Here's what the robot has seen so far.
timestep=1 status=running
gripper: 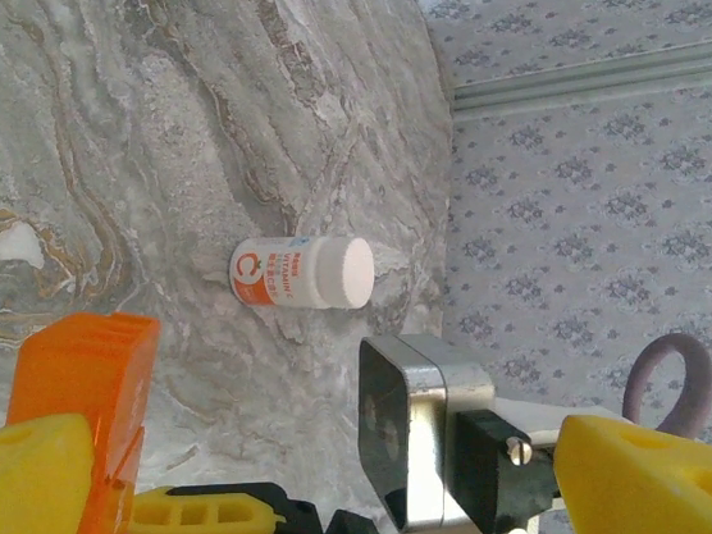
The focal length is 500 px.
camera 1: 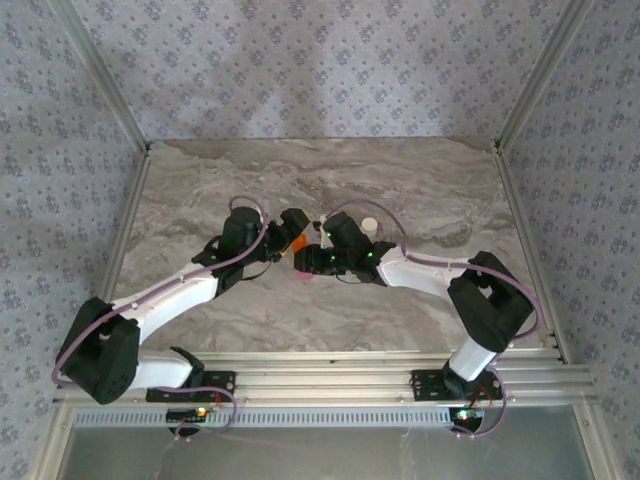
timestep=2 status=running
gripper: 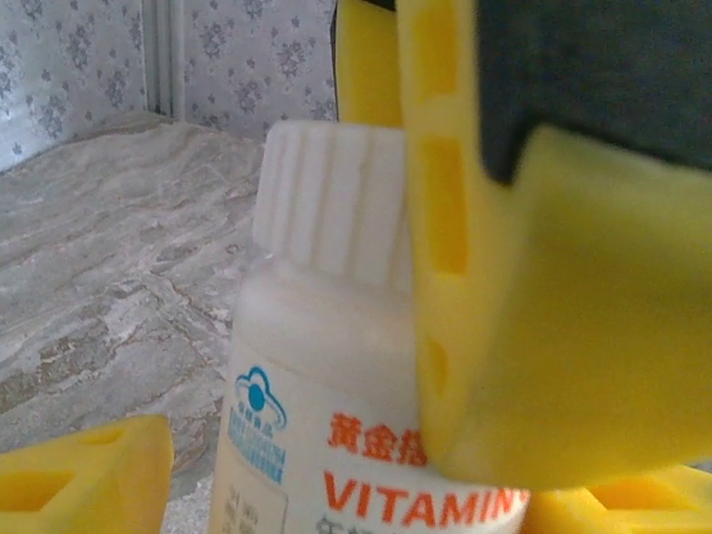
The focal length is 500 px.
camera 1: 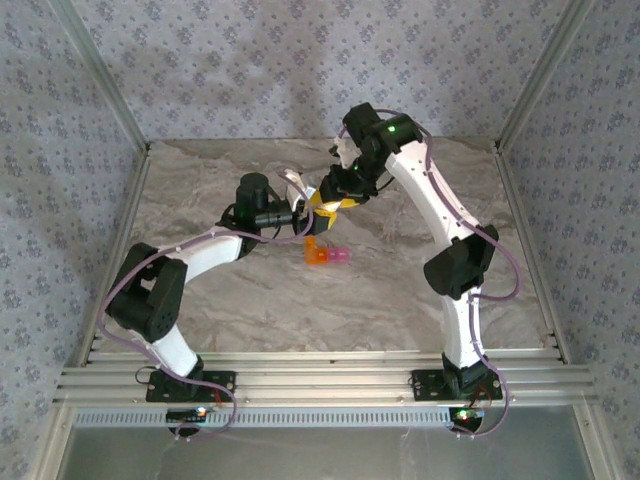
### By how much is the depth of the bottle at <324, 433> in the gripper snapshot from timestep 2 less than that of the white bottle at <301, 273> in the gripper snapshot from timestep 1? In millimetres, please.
234

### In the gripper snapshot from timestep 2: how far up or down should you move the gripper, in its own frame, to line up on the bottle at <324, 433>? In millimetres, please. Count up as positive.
31

